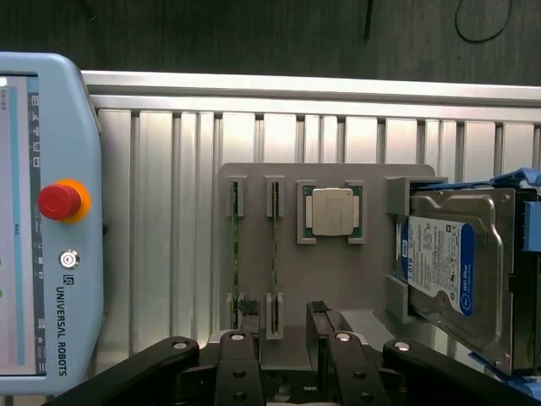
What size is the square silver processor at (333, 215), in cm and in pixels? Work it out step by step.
True span ≈ 4.3 cm
Endpoints: (333, 188), (333, 235)
Apparent span = 235 − 188 = 47 px
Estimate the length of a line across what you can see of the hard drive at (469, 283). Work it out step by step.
True span ≈ 10.0 cm
Endpoints: (467, 190), (472, 351)
Apparent span = √((472 − 467)² + (351 − 190)²) = 161 px
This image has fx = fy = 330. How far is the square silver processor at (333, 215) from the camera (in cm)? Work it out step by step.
Distance = focal length × true span ÷ apparent span = 330 × 4.3 ÷ 47 = 30.2 cm
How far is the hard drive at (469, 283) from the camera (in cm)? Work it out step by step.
Distance = focal length × true span ÷ apparent span = 330 × 10.0 ÷ 161 = 20.5 cm
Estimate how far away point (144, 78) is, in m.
0.32
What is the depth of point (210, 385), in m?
0.10
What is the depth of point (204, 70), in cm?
115.5
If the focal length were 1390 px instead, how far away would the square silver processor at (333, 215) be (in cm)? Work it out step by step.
Distance = focal length × true span ÷ apparent span = 1390 × 4.3 ÷ 47 = 127.2 cm
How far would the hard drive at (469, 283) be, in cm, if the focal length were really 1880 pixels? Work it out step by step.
Distance = focal length × true span ÷ apparent span = 1880 × 10.0 ÷ 161 = 116.8 cm
